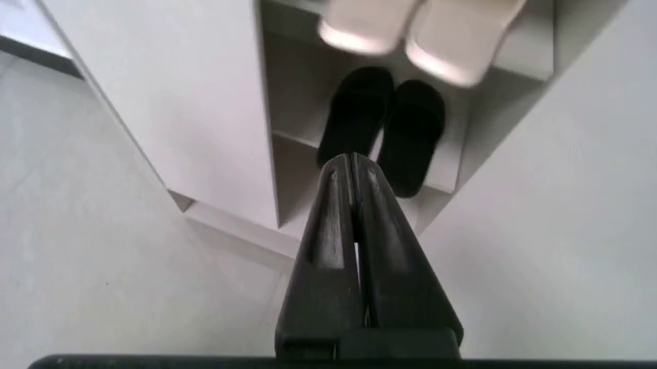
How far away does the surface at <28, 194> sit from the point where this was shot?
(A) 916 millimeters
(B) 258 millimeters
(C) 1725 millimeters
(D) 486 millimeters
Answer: (A) 916 millimeters
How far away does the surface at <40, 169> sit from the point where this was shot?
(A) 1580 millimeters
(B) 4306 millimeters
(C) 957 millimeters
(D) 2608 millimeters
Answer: (C) 957 millimeters
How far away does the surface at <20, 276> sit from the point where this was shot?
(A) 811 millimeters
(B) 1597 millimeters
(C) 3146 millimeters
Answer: (A) 811 millimeters
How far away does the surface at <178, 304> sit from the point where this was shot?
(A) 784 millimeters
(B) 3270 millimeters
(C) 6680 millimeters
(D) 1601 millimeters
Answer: (A) 784 millimeters
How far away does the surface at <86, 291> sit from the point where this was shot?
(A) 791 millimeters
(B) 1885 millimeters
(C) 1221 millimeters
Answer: (A) 791 millimeters
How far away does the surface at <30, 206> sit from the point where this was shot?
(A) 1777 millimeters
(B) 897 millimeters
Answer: (B) 897 millimeters
